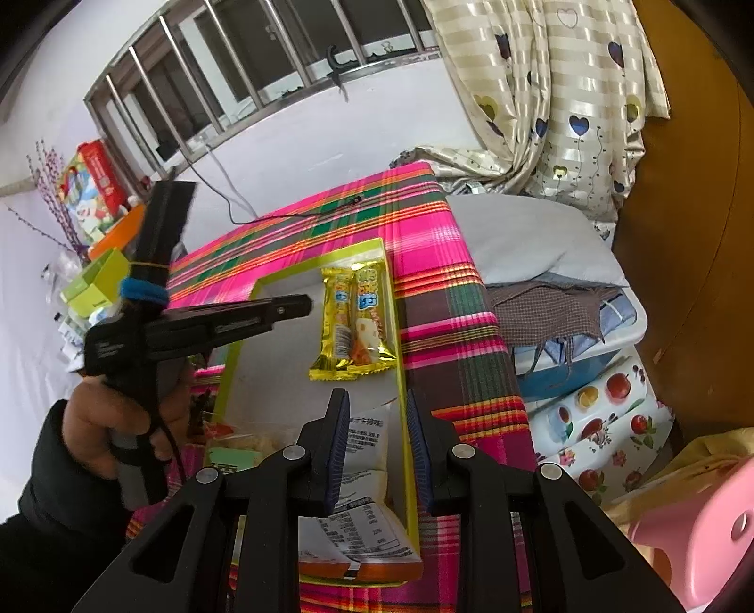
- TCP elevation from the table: 66 millimeters
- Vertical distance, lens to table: 181 millimeters
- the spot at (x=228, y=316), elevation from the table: 109 millimeters
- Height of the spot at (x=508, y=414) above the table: 0 millimeters
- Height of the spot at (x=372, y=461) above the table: 46 millimeters
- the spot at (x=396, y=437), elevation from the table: 30 millimeters
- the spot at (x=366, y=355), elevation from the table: 22 millimeters
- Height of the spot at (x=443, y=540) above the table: 0 millimeters
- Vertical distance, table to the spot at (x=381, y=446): 45 millimeters
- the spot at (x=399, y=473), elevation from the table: 30 millimeters
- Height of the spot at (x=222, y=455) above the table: 56 millimeters
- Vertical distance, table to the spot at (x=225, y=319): 110 millimeters
